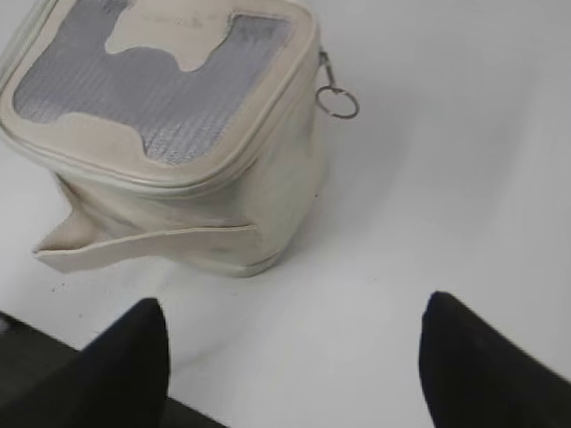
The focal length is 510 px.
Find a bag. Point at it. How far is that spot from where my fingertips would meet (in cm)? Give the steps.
Where the fingertips would meet: at (295, 338), depth ≈ 12.1 cm
Bag: at (227, 199), depth ≈ 26.3 cm
Forward = object depth - fingertip depth = 26.3 - 12.1 = 14.2 cm
Right of the fingertips ≈ -3.7 cm
Down from the fingertips ≈ -4.2 cm
Total distance = √(forward² + right² + down²) = √(14.2² + (-3.7)² + (-4.2)²) = 15.3 cm
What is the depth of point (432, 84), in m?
0.417
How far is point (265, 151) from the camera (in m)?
0.256
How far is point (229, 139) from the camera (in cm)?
25.2
